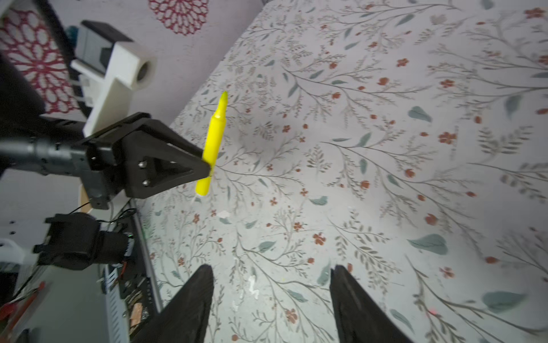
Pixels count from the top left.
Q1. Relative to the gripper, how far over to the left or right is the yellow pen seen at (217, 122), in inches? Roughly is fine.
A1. Estimate: 2 inches left.

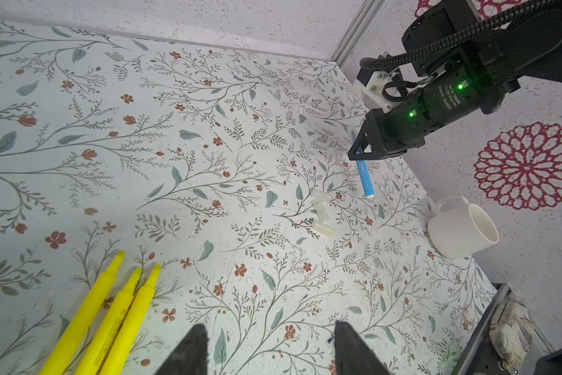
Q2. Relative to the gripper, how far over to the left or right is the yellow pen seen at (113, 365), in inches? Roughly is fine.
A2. Estimate: 6 inches left.

